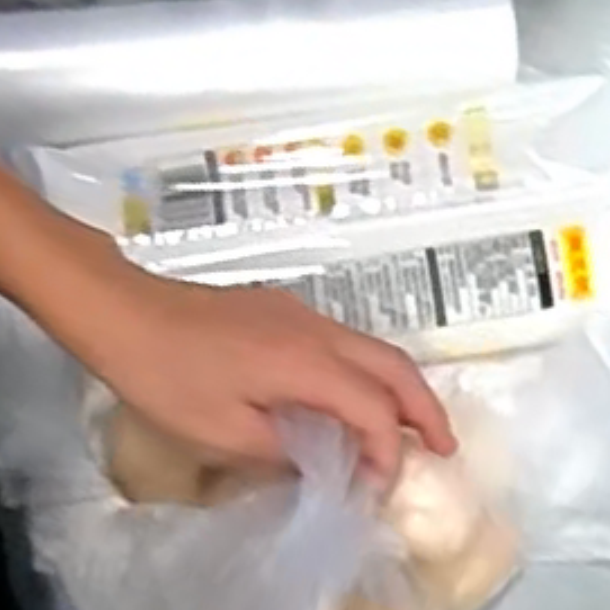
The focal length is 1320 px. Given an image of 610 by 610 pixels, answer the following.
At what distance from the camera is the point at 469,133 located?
62.1cm

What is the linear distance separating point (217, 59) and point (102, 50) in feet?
0.182

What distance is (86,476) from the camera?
2.093 feet

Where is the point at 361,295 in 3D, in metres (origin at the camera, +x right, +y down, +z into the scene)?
(0.026, -0.004, 0.612)

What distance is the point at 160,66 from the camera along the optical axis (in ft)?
2.087

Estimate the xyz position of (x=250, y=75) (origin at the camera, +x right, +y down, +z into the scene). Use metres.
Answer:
(-0.026, -0.112, 0.636)

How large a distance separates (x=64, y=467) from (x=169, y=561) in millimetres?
147

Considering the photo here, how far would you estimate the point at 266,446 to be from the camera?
53.0cm

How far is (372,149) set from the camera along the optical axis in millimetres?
626

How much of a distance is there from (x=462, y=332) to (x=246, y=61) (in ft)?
0.548

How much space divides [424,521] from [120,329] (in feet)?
0.486

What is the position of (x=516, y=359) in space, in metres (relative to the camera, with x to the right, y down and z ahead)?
(0.100, 0.025, 0.622)

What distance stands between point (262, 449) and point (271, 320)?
0.166 ft

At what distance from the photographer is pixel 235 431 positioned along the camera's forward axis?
524mm

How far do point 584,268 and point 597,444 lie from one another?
0.264 ft

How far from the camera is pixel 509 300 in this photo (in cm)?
60.9

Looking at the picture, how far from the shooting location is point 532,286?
609 millimetres

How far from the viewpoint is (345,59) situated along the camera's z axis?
632 mm
